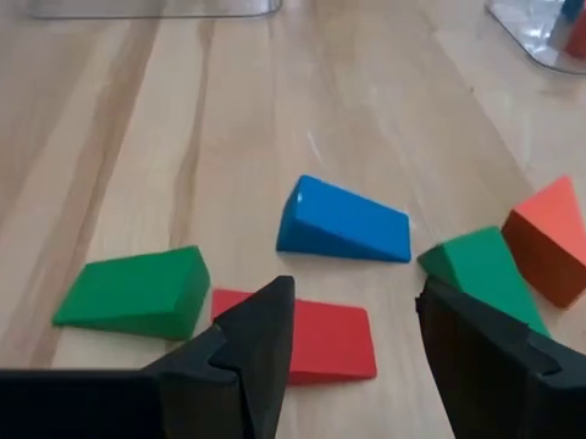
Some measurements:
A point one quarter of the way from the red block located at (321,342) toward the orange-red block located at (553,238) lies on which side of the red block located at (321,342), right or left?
right
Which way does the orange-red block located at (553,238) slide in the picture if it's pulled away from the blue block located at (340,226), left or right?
right
